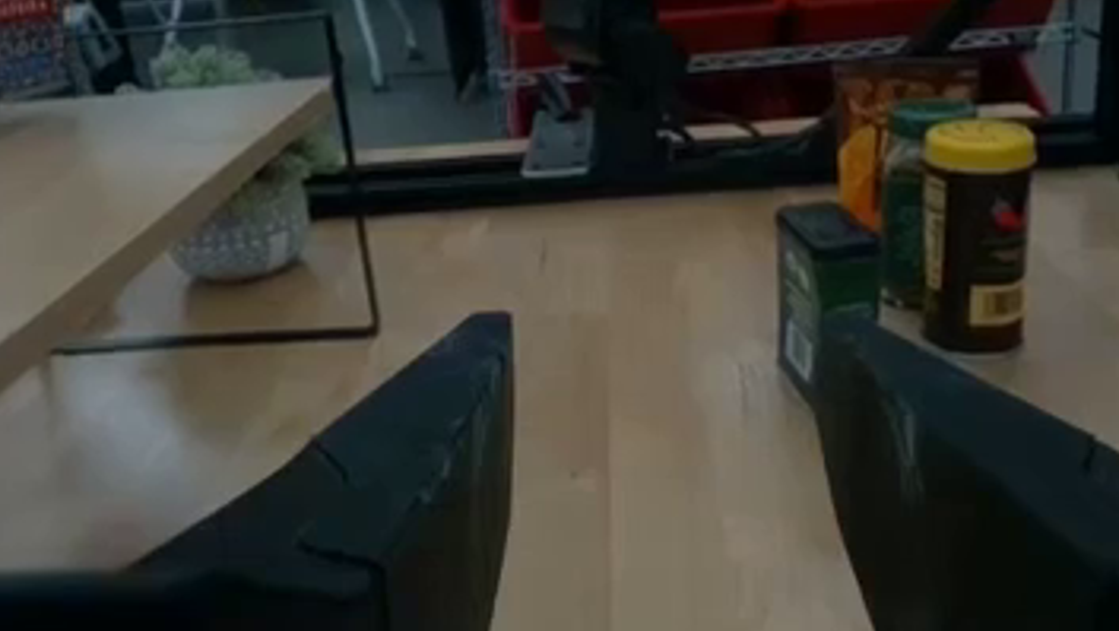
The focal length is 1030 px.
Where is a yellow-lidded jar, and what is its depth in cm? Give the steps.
Position in the image: (974, 153)
Opposite edges: (979, 122), (979, 350)
Apparent size = 350 − 122 = 228 px
Real size ≈ 11.2 cm
Distance = focal length × real size / apparent size = 1030 × 11.2 / 228 = 50.6 cm
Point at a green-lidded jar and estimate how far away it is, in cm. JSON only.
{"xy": [911, 115], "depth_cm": 53.8}
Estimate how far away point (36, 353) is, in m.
0.27
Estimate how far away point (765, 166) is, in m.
0.78
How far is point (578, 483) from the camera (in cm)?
43.6
